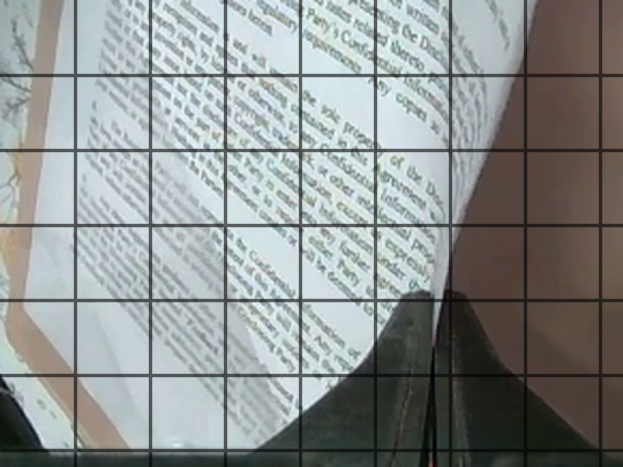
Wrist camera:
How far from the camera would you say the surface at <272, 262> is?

0.210 m

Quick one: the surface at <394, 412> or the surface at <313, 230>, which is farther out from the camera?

the surface at <313, 230>

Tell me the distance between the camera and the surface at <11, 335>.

0.345 m

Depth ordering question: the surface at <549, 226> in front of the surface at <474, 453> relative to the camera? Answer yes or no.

no

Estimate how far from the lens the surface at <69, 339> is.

0.305 m

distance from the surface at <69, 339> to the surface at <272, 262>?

0.124 m

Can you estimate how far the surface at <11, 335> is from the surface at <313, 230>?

0.192 m

